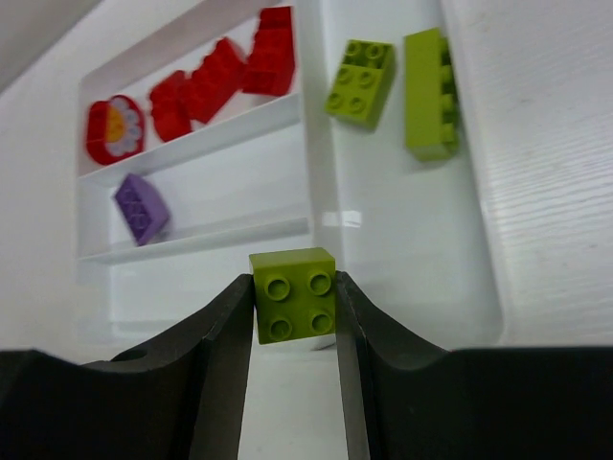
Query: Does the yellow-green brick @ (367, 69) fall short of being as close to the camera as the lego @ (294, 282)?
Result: yes
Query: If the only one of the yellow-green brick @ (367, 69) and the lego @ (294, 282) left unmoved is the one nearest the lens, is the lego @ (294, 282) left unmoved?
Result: yes
